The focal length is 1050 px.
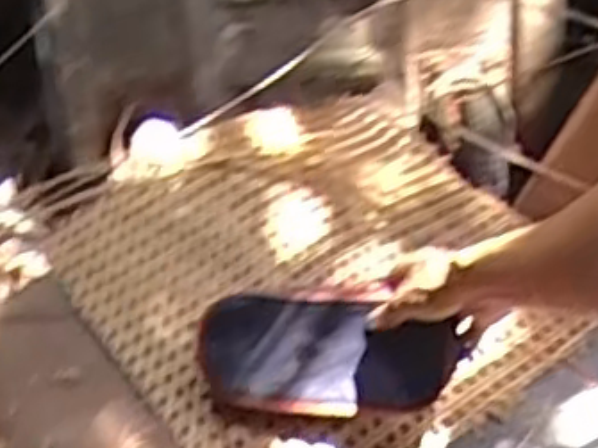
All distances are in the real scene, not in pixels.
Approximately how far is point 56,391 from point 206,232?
0.740ft

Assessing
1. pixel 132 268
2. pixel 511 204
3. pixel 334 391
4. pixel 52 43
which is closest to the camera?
pixel 334 391

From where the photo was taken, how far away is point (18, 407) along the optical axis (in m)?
0.940

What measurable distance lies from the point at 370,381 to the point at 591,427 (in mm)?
219

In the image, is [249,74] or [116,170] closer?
[116,170]

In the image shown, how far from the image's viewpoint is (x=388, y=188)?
1149mm

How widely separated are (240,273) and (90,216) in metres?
0.168

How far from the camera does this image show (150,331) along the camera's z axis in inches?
38.99

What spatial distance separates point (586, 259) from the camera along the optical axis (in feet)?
1.981

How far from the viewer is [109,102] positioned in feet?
4.179

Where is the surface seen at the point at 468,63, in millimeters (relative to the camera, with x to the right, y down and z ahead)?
(203, -193, 1291)

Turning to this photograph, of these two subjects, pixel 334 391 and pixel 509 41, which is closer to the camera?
pixel 334 391

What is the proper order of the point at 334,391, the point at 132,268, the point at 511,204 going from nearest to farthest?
the point at 334,391
the point at 132,268
the point at 511,204

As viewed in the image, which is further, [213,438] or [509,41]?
[509,41]

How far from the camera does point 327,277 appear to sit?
1.039 meters

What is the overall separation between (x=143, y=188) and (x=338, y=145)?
22.9 centimetres

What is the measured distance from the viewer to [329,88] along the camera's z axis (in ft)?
4.083

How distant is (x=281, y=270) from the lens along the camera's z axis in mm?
1045

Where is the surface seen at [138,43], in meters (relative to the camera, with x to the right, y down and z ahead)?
(-0.191, -0.215, 1.247)

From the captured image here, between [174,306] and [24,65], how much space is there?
446mm

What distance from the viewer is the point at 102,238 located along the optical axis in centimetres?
105.3

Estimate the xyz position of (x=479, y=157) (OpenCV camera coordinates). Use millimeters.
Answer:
(197, -72, 1176)

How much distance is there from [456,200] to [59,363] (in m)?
0.458
